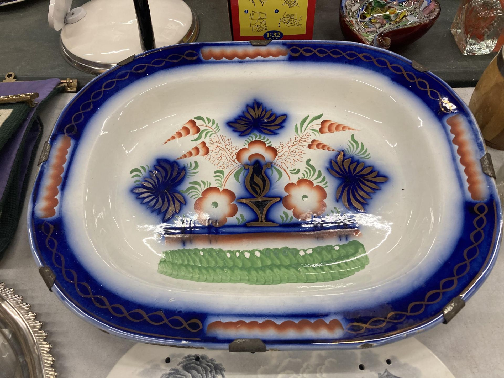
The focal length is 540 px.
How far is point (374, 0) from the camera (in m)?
0.630
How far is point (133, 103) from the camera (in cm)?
52.4
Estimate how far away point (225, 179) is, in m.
0.522
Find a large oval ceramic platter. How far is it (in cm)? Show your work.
Pixel: (264, 196)
Edges: (31, 199), (494, 196)
Size in the image = √((494 - 31)² + (199 - 196)²) = 463 px
Real size ≈ 42.0 cm
Depth = focal length · real size / size in the image = 540 · 42.0 / 463 = 49.0 cm
